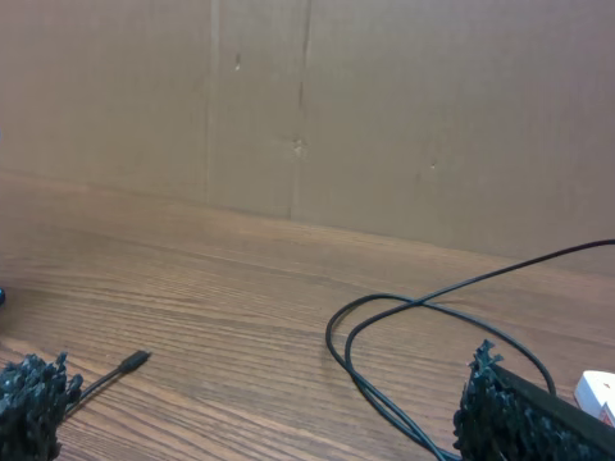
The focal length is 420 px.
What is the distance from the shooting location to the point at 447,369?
1.262 ft

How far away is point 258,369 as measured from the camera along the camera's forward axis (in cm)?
35.9

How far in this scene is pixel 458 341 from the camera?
0.423 m

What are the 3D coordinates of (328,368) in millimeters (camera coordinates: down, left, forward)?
(121, -18, 370)

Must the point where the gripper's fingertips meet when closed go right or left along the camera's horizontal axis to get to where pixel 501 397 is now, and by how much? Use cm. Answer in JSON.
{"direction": "right", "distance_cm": 4.7}

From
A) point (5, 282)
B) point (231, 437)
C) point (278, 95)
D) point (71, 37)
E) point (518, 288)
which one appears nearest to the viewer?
point (231, 437)

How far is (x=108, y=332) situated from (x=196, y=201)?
35.0 centimetres

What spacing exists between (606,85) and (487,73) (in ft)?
0.424

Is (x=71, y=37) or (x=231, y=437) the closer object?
(x=231, y=437)

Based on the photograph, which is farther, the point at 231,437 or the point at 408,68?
the point at 408,68

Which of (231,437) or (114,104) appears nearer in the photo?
(231,437)

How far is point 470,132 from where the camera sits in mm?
569

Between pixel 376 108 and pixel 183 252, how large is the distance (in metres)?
0.328

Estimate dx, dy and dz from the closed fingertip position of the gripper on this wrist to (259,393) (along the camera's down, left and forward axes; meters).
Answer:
(0.097, 0.030, 0.239)

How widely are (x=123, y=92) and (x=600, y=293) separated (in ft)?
2.415

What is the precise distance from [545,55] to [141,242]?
1.829 ft

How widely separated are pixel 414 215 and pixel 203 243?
0.307 meters

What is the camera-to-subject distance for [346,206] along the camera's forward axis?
64.2cm

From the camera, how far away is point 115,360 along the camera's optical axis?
34.7 centimetres

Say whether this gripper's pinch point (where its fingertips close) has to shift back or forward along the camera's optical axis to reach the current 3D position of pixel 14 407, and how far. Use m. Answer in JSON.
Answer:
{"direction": "back", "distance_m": 0.023}

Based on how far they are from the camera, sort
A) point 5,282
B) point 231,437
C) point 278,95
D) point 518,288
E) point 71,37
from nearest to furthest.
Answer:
point 231,437
point 5,282
point 518,288
point 278,95
point 71,37

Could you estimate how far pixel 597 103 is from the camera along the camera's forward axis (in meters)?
0.526

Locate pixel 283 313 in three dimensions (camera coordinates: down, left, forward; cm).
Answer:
(8.7, 2.6, 43.8)

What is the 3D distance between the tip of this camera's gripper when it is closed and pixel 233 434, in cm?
23.5

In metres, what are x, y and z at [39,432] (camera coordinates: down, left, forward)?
(0.042, 0.055, 0.080)

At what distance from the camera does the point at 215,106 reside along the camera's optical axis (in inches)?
25.00

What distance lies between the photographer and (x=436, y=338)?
0.424 meters
